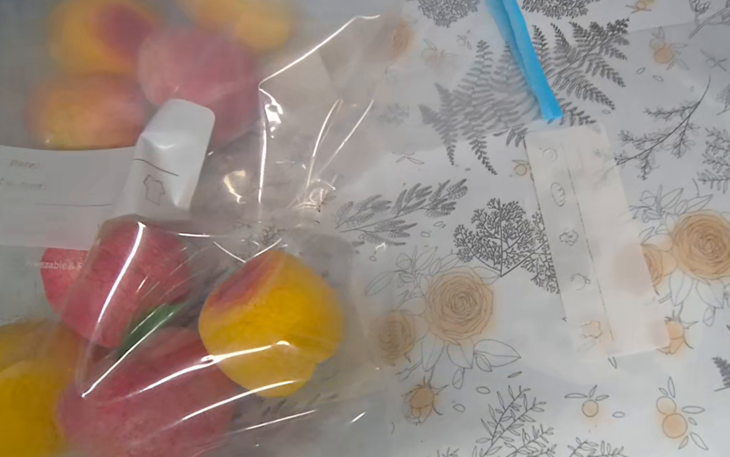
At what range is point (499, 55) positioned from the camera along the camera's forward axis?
0.31m

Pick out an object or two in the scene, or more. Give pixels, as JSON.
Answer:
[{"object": "empty clear zip-top bag", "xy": [728, 322]}]

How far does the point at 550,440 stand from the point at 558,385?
0.089 feet

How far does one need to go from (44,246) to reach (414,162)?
7.62 inches

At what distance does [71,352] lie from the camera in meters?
0.23

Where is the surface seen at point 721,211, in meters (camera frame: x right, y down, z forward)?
(0.209, -0.011, 0.230)

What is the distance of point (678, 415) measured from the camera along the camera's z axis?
0.19 meters

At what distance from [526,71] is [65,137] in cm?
26.8

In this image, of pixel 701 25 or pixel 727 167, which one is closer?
pixel 727 167

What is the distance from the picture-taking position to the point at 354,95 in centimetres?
32.7

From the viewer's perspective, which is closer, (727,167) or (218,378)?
(218,378)

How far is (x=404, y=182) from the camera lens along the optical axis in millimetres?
290

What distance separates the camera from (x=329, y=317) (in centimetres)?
22.6

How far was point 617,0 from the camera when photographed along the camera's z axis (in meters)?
0.31

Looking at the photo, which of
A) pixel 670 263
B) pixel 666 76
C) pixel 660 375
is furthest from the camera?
pixel 666 76

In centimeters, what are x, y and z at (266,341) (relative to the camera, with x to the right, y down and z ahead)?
(-4.2, 4.9, 21.0)

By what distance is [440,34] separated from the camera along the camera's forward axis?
0.33m

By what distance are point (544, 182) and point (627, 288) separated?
7.8 centimetres
